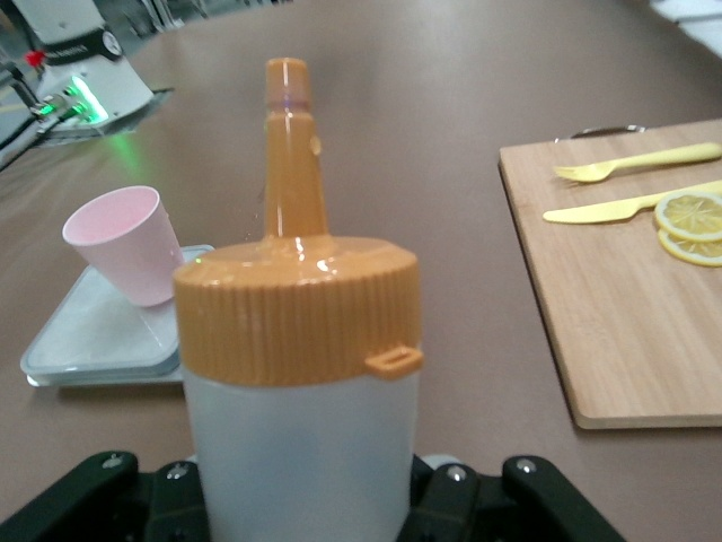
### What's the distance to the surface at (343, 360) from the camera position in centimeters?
7.7

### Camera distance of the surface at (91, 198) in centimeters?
63.3

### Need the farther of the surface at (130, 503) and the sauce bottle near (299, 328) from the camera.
surface at (130, 503)

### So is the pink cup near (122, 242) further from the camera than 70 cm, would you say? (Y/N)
N

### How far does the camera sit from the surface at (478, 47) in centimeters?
76.3

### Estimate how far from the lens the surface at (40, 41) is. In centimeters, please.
73.4

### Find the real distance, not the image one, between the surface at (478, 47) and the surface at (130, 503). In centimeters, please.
84.1

